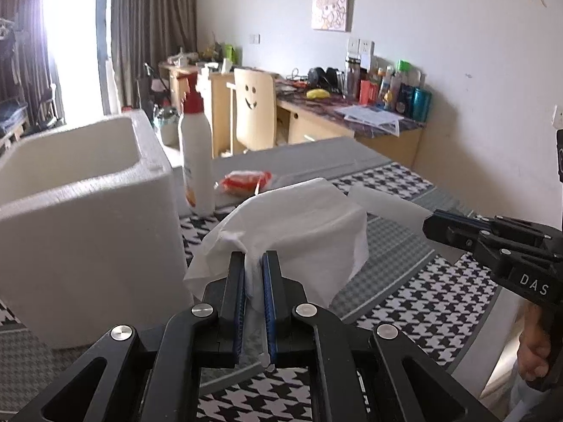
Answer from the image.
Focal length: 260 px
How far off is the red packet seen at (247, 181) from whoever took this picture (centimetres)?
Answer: 41.8 cm.
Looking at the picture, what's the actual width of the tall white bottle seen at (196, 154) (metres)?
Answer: 0.041 m.
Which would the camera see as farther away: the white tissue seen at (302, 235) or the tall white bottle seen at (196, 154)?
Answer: The tall white bottle.
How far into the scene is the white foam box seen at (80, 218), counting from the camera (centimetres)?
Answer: 13.3 cm.
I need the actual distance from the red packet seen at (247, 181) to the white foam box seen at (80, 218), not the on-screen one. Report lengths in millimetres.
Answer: 302 mm.
